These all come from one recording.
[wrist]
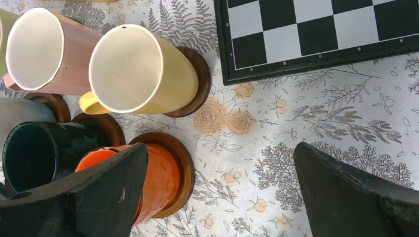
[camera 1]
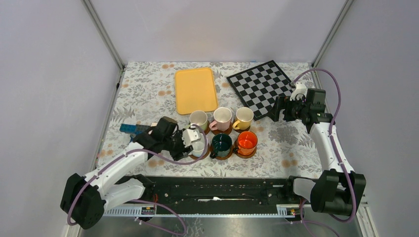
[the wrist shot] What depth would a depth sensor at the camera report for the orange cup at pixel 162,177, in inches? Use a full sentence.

The distance between the camera and the orange cup at pixel 162,177 comes out to 10.8 inches.

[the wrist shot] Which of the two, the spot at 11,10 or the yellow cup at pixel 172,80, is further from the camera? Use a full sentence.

Checking the spot at 11,10 against the yellow cup at pixel 172,80, the farther from the camera turns out to be the spot at 11,10.

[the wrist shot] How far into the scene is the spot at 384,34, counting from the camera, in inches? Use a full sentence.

The z-distance from the camera to the spot at 384,34 is 9.2 inches.

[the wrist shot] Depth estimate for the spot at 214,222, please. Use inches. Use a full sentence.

The photo places the spot at 214,222 at a depth of 12.4 inches.

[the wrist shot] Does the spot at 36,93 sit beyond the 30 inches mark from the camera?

No.

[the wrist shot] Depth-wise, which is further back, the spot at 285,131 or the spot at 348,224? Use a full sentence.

Between the spot at 348,224 and the spot at 285,131, the one that lies farther from the camera is the spot at 285,131.

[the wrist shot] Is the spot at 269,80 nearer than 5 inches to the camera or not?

No.

